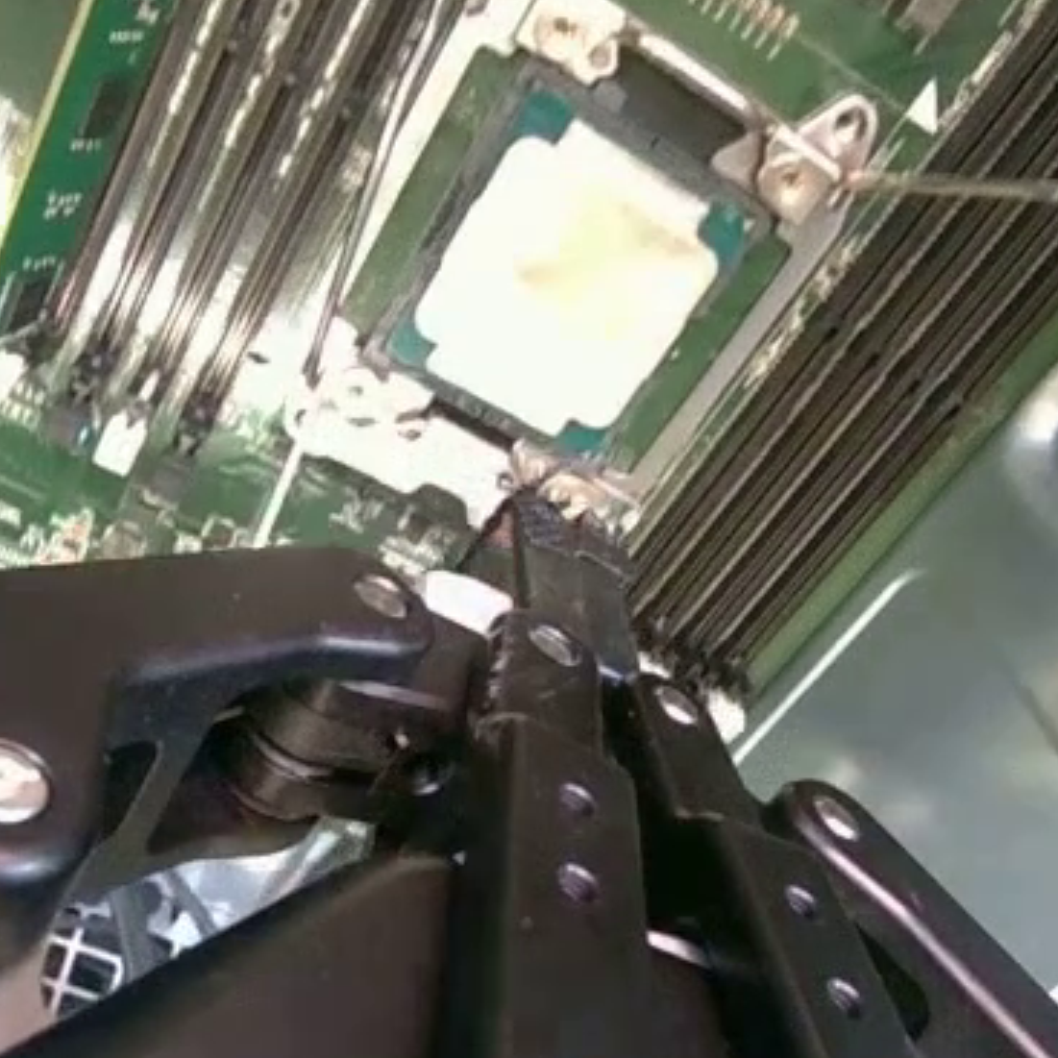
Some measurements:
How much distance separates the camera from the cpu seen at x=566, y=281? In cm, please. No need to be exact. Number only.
20

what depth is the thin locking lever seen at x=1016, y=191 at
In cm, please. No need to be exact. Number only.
20

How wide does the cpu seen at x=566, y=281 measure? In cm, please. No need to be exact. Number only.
4

